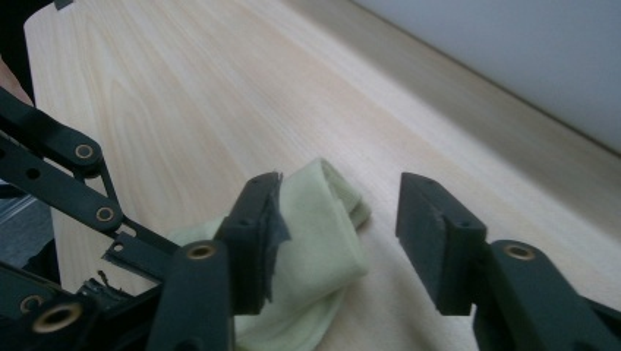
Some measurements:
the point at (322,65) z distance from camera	20.4 centimetres
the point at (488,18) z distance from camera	13.4 centimetres
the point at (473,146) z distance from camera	14.9 centimetres
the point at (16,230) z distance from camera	104.4 centimetres
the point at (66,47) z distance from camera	30.4 centimetres
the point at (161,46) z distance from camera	26.3 centimetres
